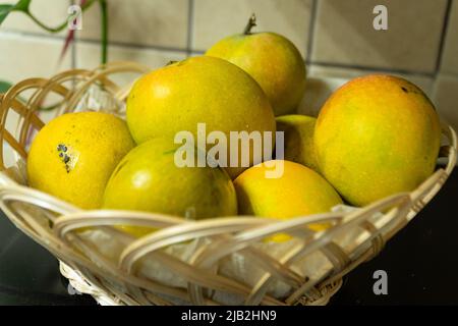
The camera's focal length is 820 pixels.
Q: Do you know how wide the mango at <377, 138> is?
A: The mango at <377, 138> is approximately 8 cm in width.
